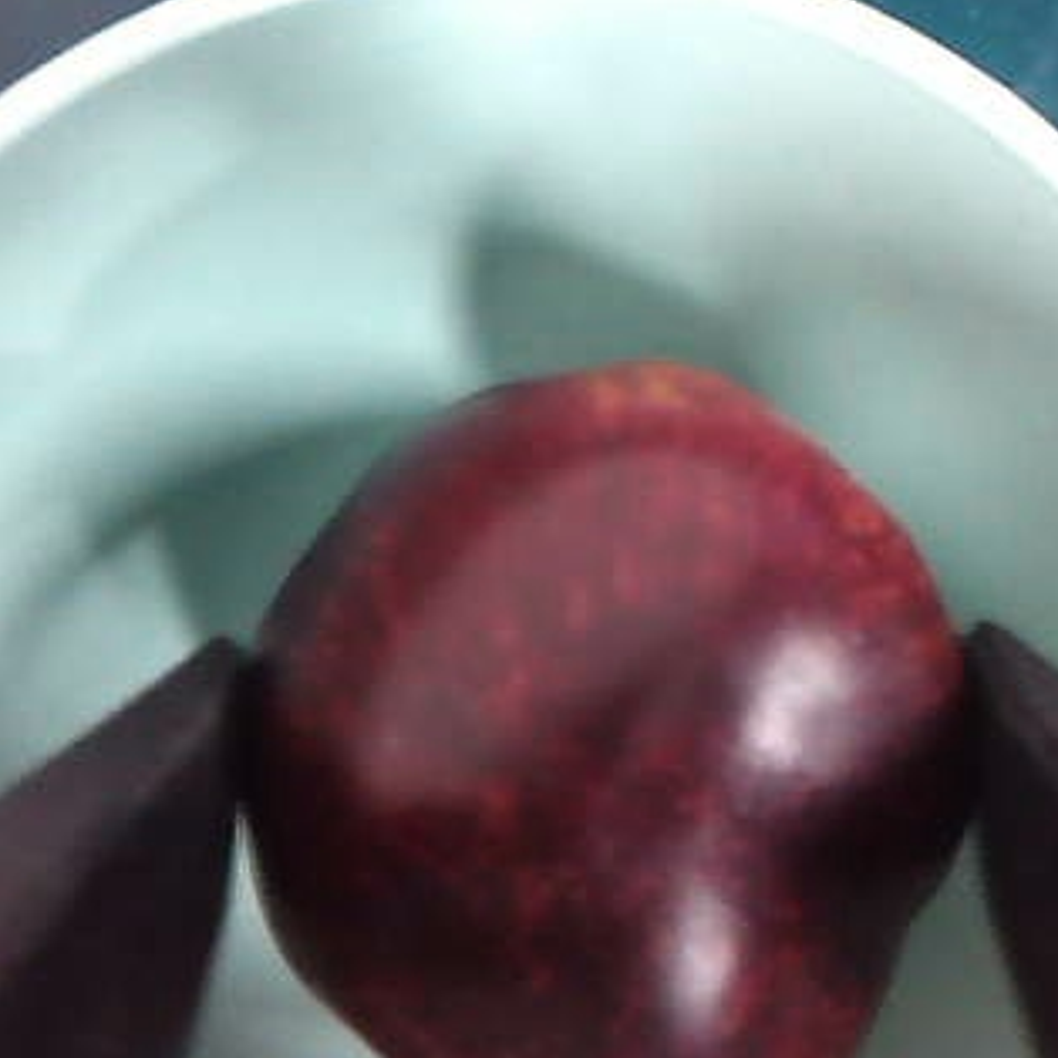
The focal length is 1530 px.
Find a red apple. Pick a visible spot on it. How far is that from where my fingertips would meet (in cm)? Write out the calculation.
Where the fingertips would meet: at (623, 676), depth ~ 12.3 cm
Red apple: at (611, 709), depth ~ 9.7 cm
Forward = object depth - fingertip depth = 9.7 - 12.3 = -2.6 cm
Right of the fingertips ~ -0.1 cm
Down from the fingertips ~ -0.4 cm
Total distance = sqrt(forward**2 + right**2 + down**2) = sqrt((-2.6)**2 + (-0.1)**2 + (-0.4)**2) = 2.6 cm
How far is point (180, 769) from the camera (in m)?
0.103
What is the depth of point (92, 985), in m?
0.093
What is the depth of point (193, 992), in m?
0.109
